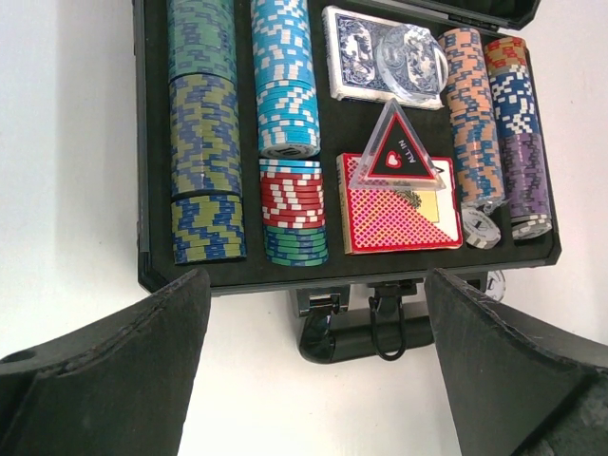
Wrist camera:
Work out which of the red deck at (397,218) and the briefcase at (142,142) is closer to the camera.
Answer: briefcase
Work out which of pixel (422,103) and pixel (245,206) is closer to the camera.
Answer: pixel (245,206)
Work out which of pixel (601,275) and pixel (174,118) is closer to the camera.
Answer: pixel (174,118)
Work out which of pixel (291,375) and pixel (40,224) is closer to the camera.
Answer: pixel (40,224)
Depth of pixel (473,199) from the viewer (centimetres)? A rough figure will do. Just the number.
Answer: 30
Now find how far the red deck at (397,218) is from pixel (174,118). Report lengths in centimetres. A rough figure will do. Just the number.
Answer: 15
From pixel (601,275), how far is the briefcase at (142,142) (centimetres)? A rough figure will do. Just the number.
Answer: 48
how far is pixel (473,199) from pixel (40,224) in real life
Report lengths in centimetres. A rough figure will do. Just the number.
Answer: 29
